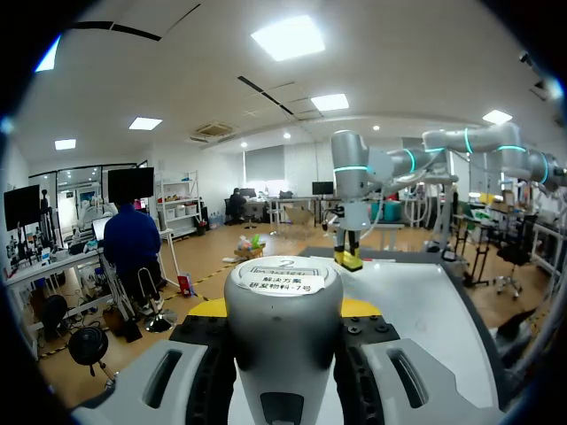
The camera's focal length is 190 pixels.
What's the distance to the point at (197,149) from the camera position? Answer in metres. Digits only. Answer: 4.598
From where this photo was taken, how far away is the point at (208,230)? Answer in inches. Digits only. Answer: 195.0
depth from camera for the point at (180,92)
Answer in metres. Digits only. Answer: 1.906
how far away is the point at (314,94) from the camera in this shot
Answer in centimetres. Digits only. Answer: 257.2
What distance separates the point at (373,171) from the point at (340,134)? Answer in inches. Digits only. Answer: 5.7
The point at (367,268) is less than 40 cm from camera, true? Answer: No.
